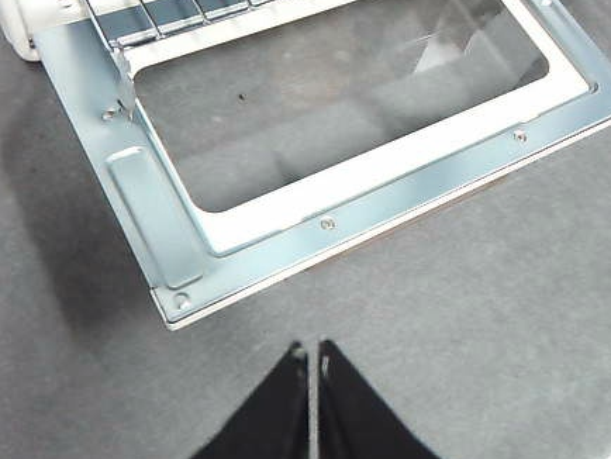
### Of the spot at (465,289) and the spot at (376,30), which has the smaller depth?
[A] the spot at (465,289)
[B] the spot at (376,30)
A

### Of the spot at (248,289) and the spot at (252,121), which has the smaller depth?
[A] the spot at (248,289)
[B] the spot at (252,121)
A

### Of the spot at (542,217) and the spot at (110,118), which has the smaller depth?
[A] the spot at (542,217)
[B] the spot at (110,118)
B

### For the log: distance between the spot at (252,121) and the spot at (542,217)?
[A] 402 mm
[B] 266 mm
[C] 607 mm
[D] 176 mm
D

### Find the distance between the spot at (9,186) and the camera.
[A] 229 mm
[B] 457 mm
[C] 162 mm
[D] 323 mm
D

